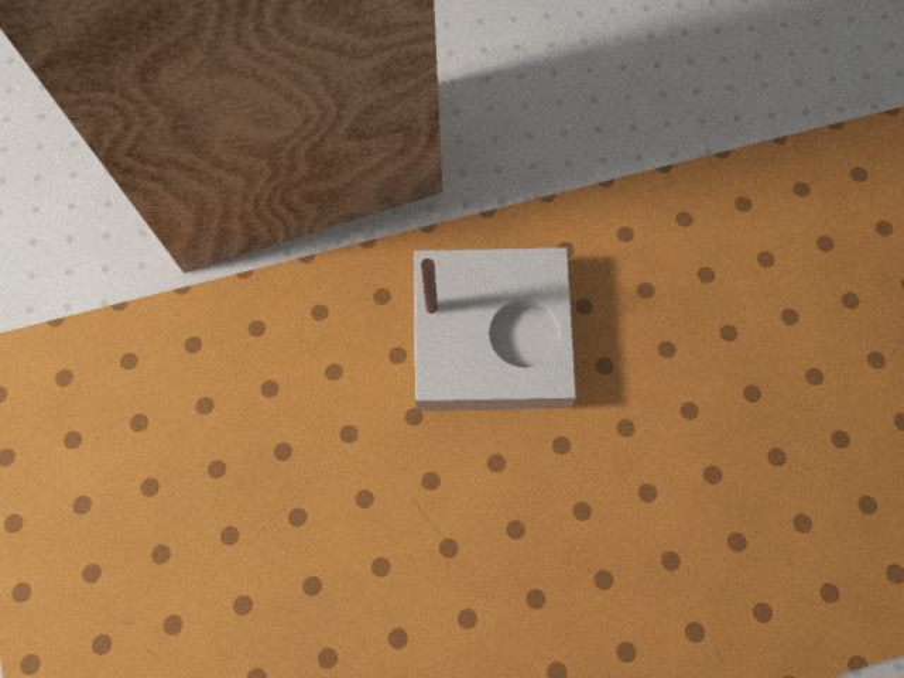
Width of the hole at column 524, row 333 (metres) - 0.03m
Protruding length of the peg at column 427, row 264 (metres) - 0.05m
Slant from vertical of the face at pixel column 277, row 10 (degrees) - 0°
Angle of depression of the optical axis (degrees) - 72°
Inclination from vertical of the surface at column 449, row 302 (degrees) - 90°
